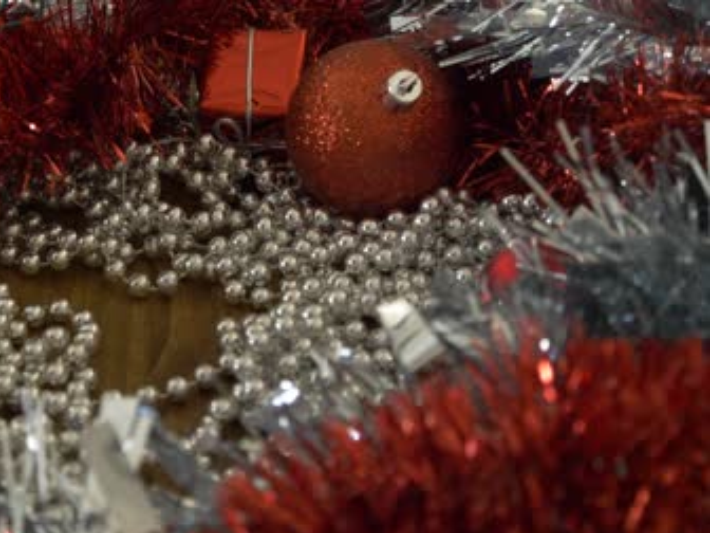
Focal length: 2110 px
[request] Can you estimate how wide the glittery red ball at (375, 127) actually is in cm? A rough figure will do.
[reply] around 6 cm
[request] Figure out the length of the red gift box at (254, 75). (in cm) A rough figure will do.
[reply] around 4 cm
